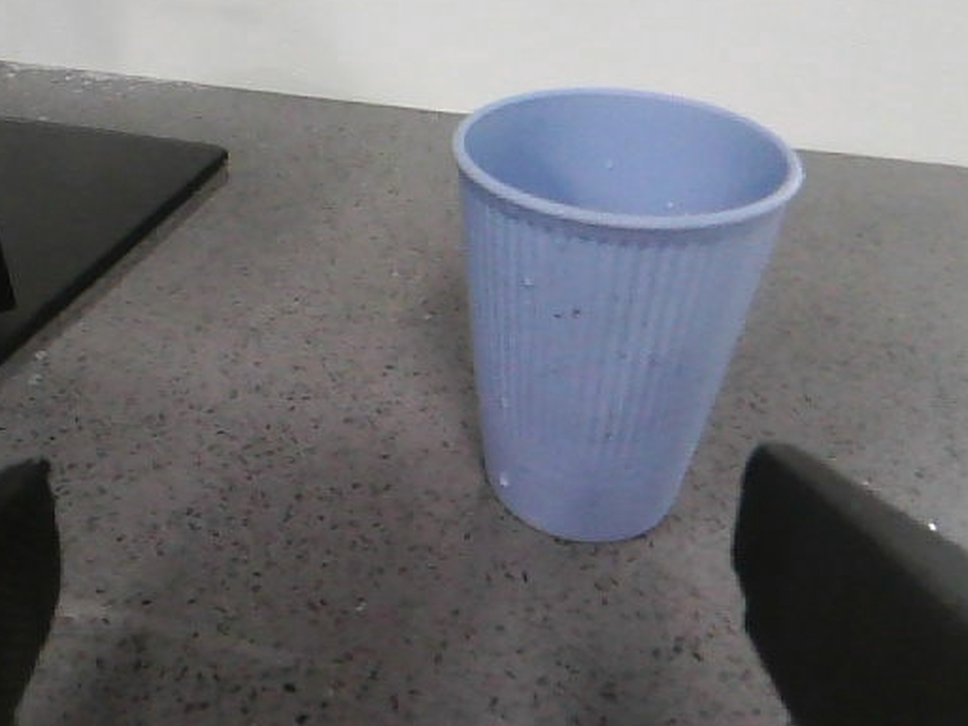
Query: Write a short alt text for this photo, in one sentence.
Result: A light blue ribbed cup stands on a speckled grey counter between two dark gripper fingers.
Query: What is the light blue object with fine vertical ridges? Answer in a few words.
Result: a cup
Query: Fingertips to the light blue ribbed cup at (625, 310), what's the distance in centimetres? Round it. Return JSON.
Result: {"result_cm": 10}
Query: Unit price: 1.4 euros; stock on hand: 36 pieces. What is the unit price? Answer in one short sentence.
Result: The unit price is 1.4 euros.
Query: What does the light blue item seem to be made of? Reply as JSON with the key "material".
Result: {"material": "plastic"}
